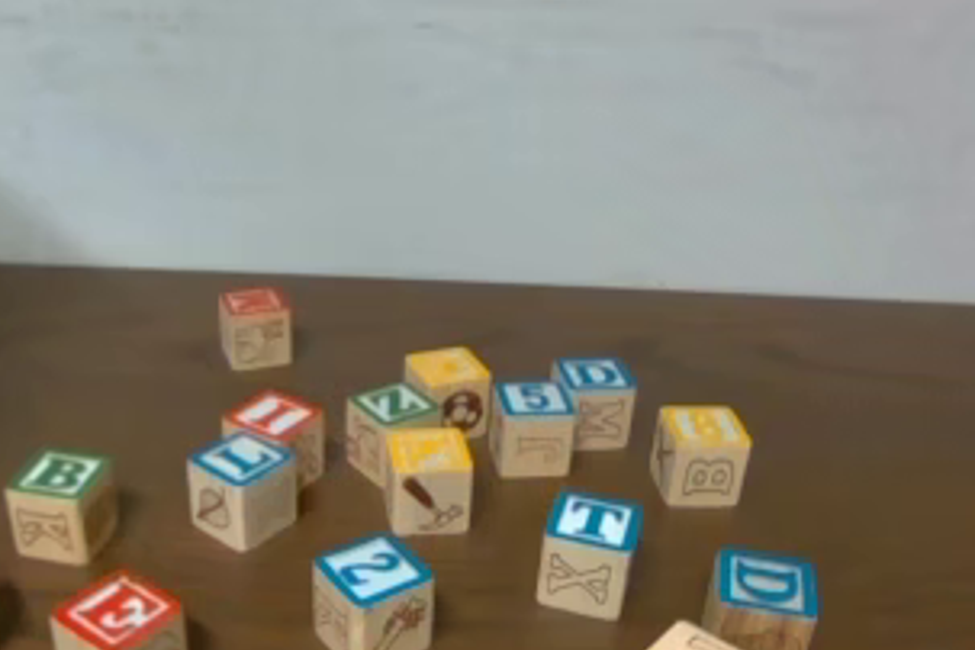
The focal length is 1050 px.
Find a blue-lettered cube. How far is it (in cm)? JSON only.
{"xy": [374, 587], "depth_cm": 33.0}
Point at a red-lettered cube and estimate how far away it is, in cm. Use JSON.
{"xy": [117, 625], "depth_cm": 31.4}
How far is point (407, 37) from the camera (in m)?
0.553
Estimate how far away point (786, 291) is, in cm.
61.4
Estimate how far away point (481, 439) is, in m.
0.453
